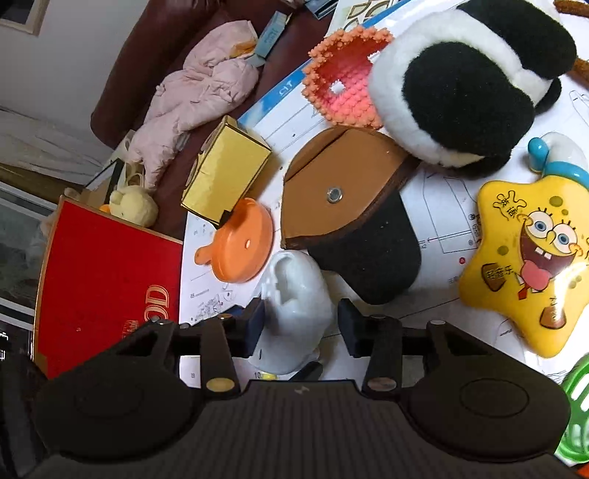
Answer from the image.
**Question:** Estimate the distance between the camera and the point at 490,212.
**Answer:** 4.6 inches

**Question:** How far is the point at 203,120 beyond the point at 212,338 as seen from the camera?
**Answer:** 21.8 inches

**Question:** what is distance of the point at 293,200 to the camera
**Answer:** 8.8 inches

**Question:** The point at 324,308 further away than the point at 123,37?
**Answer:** no

